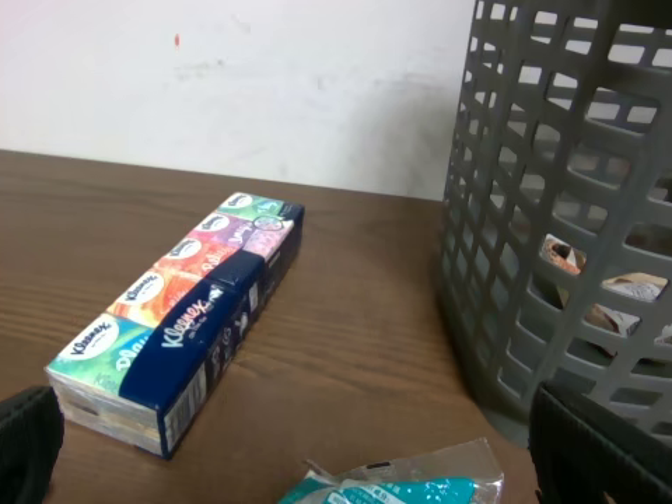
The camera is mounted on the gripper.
In the wrist camera view, aligning the jaws with the pale green packet at [448, 476] takes a move of 2.8 in right and 3.5 in down.
Right now, the tissue box at [135, 373] is 6.9 in from the gripper tips.
The approach-axis offset between the TCP and the pale green packet at [448, 476] is 2.1 in.
